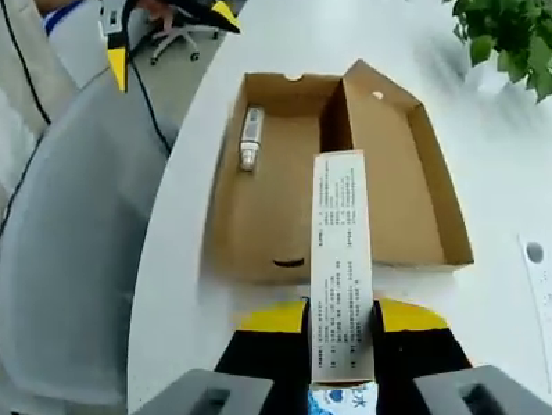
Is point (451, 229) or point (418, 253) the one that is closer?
point (418, 253)

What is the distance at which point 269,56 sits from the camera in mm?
594

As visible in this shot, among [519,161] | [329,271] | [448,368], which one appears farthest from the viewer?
[519,161]

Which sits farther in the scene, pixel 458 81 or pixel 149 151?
pixel 458 81

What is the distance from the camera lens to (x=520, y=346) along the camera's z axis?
26.8cm

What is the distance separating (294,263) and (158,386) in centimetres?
23.4

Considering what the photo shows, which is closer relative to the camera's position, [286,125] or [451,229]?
[451,229]

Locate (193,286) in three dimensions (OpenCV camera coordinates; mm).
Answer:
(-106, 99, 349)

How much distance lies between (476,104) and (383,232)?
0.476 meters

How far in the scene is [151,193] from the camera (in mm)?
440

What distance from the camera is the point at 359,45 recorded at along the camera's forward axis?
0.629 meters

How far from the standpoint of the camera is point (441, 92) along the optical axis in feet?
1.756

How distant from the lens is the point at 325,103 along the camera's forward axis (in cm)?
45.6

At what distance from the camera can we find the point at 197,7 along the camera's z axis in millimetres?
285

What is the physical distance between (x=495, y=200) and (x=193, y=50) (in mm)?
2143

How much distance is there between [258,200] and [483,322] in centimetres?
35.4

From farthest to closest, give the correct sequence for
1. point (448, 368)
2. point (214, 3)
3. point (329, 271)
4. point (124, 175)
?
point (124, 175) > point (214, 3) > point (329, 271) > point (448, 368)

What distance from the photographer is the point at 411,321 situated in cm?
8.7

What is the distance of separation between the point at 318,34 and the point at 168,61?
1664mm

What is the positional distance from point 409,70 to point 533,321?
59.2 centimetres

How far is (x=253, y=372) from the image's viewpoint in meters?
0.071

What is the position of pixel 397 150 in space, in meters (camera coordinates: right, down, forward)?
(0.178, -0.084, 0.400)

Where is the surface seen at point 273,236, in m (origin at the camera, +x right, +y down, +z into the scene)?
(-0.003, 0.037, 0.377)
